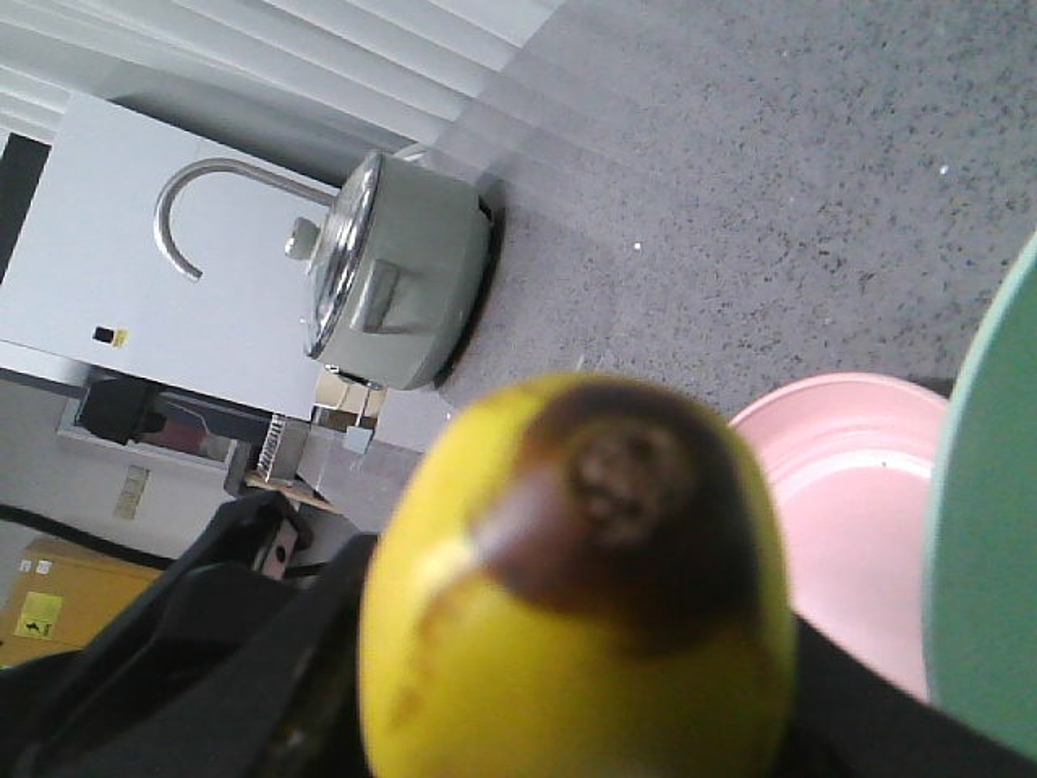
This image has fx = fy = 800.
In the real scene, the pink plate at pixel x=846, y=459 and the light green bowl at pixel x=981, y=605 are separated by 16 cm, point to point.
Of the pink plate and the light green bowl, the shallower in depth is the light green bowl.
